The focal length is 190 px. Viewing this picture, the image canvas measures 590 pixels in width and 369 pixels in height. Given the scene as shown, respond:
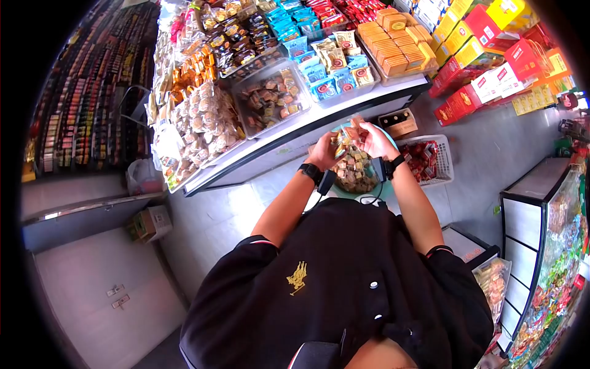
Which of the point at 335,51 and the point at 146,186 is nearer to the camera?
the point at 335,51

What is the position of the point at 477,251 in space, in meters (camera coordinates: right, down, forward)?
(1.108, 0.391, 0.868)

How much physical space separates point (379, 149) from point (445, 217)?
1.37 m

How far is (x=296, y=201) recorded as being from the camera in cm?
44.0

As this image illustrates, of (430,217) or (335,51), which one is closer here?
(430,217)

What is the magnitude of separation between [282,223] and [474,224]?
5.849ft

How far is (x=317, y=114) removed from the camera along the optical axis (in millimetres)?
786

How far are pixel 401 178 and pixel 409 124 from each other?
832 mm

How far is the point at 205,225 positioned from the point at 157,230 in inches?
38.37

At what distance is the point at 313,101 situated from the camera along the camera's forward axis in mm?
706

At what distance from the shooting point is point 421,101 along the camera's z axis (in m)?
1.43

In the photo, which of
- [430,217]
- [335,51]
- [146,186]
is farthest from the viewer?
[146,186]

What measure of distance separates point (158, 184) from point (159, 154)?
5.311 ft

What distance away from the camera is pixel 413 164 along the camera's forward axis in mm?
1301

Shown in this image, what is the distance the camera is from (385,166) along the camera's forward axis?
1.569ft

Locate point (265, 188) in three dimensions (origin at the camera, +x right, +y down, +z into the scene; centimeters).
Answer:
(-40.8, -4.2, 158.5)

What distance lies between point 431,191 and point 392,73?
1176mm

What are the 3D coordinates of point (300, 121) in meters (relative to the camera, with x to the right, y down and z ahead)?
(-0.058, -0.318, 0.793)

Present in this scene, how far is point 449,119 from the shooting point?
1.13 metres

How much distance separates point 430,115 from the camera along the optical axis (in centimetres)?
139.2

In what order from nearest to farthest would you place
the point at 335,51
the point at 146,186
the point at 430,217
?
the point at 430,217
the point at 335,51
the point at 146,186

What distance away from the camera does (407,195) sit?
45.7 cm
